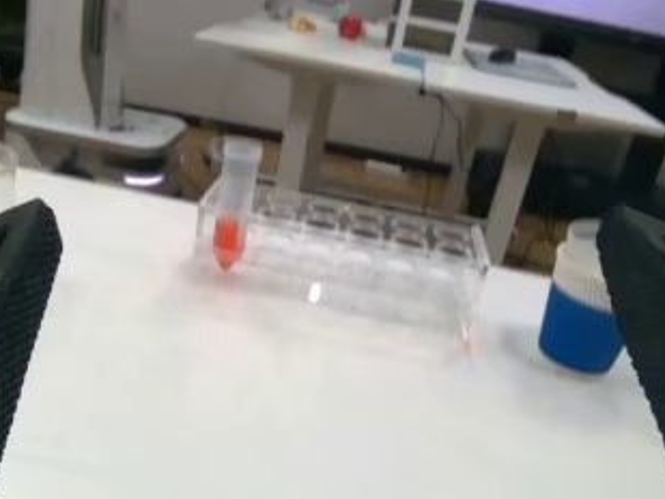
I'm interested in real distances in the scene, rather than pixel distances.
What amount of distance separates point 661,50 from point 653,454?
2913 mm

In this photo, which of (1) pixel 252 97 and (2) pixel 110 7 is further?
(1) pixel 252 97

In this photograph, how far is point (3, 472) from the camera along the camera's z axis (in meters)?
0.366

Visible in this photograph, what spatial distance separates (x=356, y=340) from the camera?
564mm

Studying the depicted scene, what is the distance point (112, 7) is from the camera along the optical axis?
224.5 cm

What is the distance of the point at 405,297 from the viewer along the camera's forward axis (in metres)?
0.601

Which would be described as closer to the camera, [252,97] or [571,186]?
[571,186]

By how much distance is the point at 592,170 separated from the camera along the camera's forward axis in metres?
3.368

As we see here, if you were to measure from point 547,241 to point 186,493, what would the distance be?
2819 mm

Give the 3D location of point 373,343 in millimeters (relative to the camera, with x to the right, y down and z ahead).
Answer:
(32, 75, 565)

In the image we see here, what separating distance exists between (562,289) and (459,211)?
2.486 meters

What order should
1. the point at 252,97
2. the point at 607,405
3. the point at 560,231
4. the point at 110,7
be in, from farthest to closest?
1. the point at 252,97
2. the point at 560,231
3. the point at 110,7
4. the point at 607,405

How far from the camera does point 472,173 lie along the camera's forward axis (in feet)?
10.346

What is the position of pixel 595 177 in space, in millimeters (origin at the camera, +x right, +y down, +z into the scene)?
(1191, -329, 3296)

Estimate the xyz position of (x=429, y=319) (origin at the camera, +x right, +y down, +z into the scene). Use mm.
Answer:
(82, 60, 609)

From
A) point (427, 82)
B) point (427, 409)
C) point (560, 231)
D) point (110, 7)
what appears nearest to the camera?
point (427, 409)

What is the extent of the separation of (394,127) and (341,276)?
10.280 feet

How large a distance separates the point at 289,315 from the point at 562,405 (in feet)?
0.725

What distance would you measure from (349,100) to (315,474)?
331.7cm

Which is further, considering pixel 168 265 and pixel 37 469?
pixel 168 265

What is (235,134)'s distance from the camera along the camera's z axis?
3.689 metres

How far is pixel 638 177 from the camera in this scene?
3.299 metres

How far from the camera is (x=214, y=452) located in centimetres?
41.4
